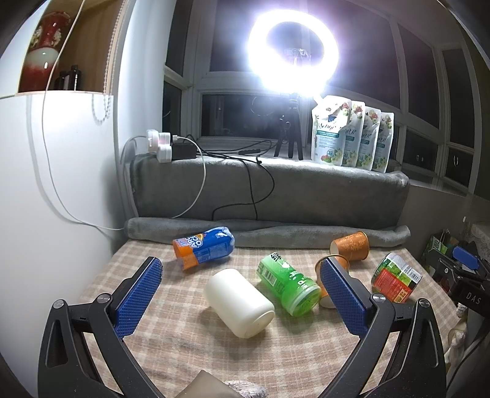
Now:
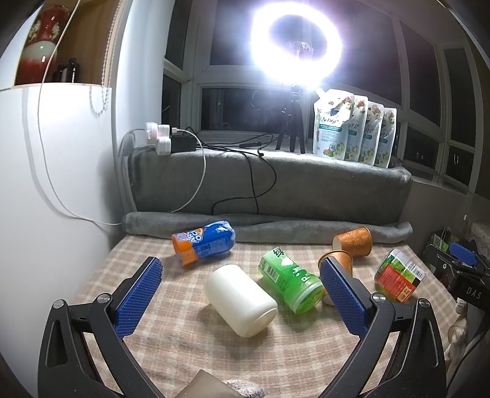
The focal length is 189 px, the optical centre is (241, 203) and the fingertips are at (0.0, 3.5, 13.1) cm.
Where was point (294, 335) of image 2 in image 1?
[292, 337]
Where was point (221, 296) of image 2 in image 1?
[220, 299]
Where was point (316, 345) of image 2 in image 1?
[313, 347]
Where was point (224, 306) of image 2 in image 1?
[223, 308]
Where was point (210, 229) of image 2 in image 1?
[210, 235]
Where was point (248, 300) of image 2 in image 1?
[246, 303]
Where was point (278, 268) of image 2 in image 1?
[276, 272]
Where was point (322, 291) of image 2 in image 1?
[319, 294]
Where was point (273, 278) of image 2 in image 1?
[270, 282]
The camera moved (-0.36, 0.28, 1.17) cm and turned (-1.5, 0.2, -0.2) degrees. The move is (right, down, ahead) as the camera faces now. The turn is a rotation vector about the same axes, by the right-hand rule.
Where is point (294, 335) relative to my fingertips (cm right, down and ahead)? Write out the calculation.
Match in image 1: (292, 337)
Lens distortion: too large to triangulate
Depth by eye ≈ 21.8 cm
Right of the camera ≈ 7.7 cm
Down from the camera ≈ 19.3 cm
Offset = (right, down, depth) - fingertips = (7.7, 19.3, 21.8) - (0.0, 3.5, 13.1) = (7.7, 15.8, 8.7) cm
If I closed now, would that point be between the fingertips? no
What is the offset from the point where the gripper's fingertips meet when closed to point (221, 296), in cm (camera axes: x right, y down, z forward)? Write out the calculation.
Match in image 1: (220, 299)
Lens distortion: too large to triangulate
Depth by eye ≈ 22.8 cm
Right of the camera ≈ -2.7 cm
Down from the camera ≈ 12.3 cm
Offset = (right, down, depth) - fingertips = (-2.7, 12.3, 22.8) - (0.0, 3.5, 13.1) = (-2.7, 8.8, 9.7) cm
If I closed now, would that point be between the fingertips? no
